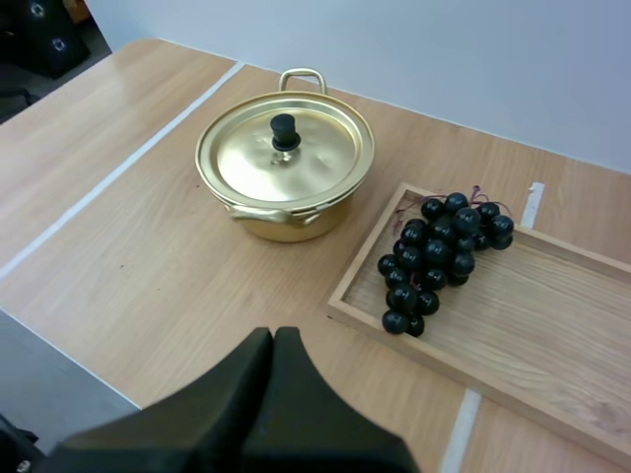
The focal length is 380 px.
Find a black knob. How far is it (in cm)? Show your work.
Position in the image: (286, 140)
Edges: (278, 114), (289, 150)
Size in pixels = √((289 - 278)² + (150 - 114)²) = 38 px
True size ≈ 3.3 cm
Distance = focal length · true size / size in pixels = 380 · 3.3 / 38 = 33.0 cm
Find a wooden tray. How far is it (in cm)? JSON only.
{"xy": [533, 334], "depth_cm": 31.4}
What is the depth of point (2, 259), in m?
0.395
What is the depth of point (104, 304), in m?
0.359
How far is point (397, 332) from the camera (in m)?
0.293
